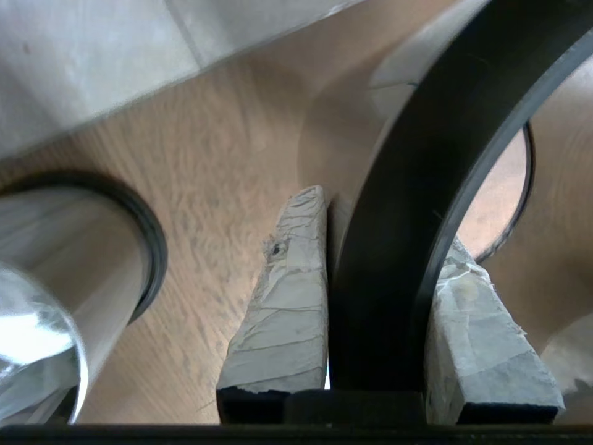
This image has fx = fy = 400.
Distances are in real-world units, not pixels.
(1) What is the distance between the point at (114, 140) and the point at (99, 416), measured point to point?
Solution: About 40.1 centimeters.
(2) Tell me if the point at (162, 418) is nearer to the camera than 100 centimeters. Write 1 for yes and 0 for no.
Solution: 1
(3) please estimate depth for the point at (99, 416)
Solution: About 60.4 centimeters.
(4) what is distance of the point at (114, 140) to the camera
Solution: About 55.9 centimeters.
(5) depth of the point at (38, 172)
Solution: About 54.6 centimeters.
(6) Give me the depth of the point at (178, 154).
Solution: About 57.7 centimeters.
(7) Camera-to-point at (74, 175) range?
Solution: About 55.5 centimeters.
